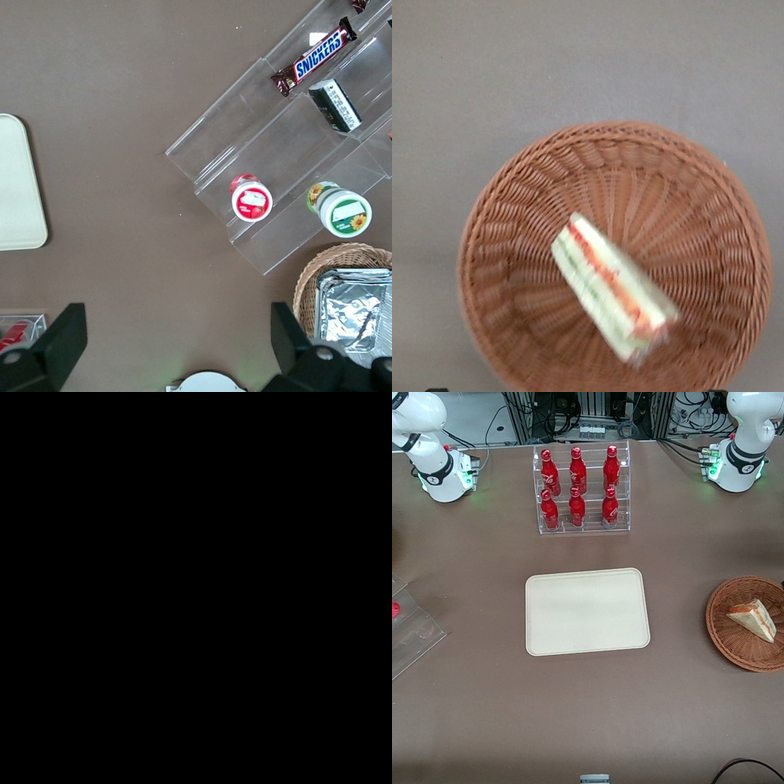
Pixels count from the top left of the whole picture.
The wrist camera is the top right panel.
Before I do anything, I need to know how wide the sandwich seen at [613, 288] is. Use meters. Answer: 0.059
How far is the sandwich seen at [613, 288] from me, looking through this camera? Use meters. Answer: 0.358
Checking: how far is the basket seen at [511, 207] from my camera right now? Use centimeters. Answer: 42.0
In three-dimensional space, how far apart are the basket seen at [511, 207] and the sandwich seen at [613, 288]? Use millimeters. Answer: 138
